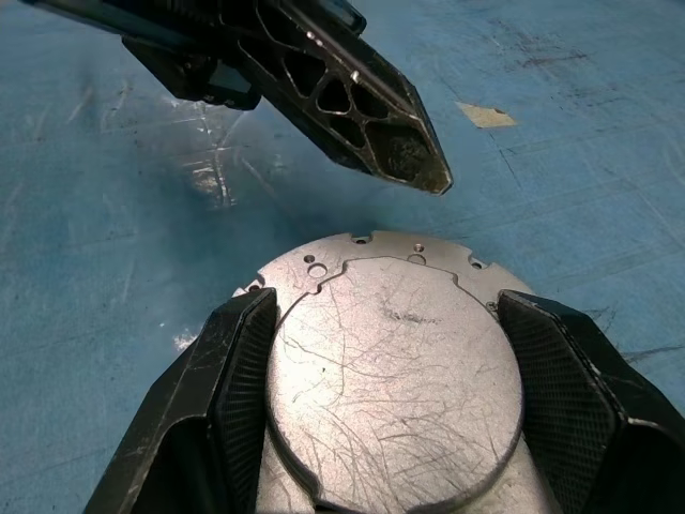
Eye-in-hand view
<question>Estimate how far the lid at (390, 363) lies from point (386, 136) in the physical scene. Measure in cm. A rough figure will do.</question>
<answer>5 cm.</answer>
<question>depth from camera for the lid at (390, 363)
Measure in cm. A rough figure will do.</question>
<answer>9 cm.</answer>
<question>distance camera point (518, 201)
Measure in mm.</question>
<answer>183 mm.</answer>
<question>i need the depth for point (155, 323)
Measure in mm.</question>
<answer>144 mm.</answer>
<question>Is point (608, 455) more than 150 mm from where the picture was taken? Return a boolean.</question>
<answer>False</answer>
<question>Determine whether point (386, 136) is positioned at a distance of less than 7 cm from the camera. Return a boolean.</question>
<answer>False</answer>
